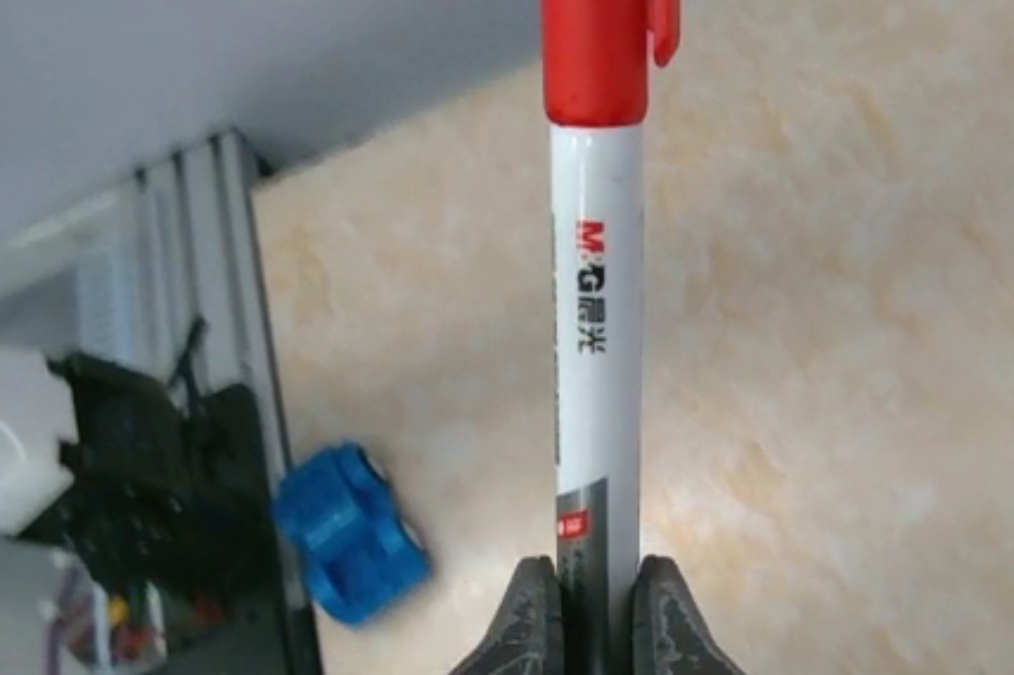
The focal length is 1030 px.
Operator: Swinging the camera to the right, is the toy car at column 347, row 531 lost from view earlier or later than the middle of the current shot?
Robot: earlier
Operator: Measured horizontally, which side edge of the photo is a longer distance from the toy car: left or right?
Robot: right
